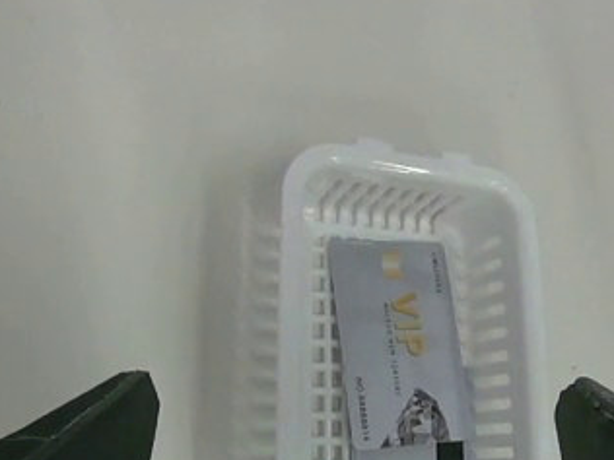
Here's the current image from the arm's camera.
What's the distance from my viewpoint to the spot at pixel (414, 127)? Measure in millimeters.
346 mm, roughly.
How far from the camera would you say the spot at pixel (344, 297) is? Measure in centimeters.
Looks like 30.5 cm.
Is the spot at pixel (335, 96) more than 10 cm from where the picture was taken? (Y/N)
Y
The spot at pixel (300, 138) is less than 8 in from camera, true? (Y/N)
N
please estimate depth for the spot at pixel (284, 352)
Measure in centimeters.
25.5 cm or so.
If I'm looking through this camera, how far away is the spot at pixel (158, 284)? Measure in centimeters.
Estimated at 29.0 cm.
